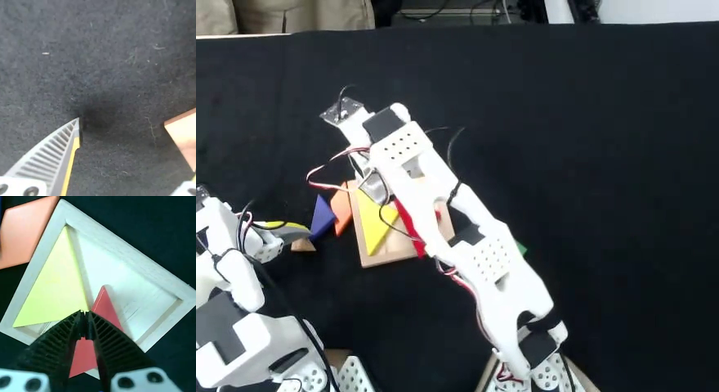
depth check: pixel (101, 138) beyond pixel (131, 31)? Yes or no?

yes

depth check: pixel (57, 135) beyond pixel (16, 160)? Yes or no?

no

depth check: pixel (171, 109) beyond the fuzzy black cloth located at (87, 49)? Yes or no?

yes

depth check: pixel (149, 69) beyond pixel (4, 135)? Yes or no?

no

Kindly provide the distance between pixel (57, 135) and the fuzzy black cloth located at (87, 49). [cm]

approx. 4.9 cm

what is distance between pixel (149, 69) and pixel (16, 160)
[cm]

approx. 11.8 cm

